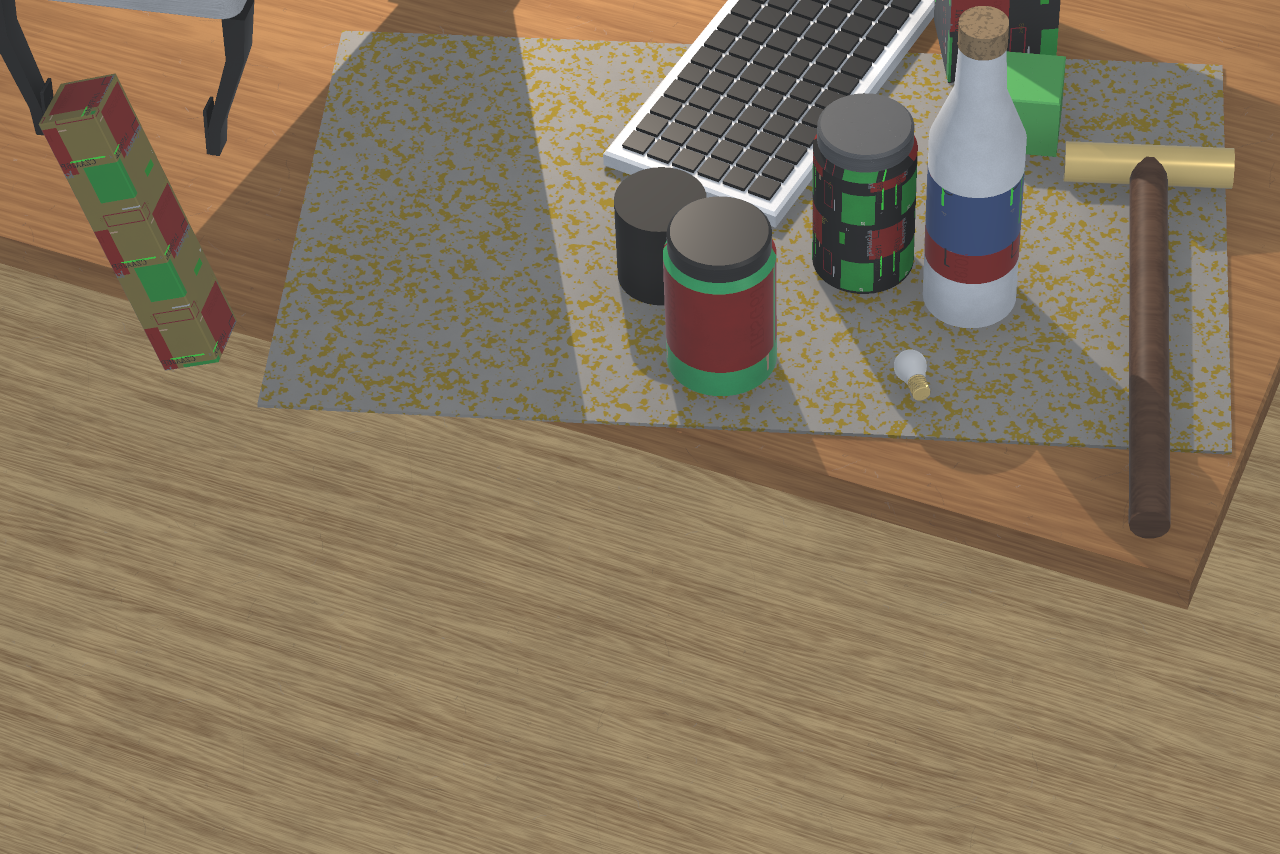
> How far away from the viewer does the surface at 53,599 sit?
2.99 m
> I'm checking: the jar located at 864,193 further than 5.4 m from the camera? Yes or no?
no
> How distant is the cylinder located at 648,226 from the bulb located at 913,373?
0.19 m
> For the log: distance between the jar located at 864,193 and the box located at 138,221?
0.45 m
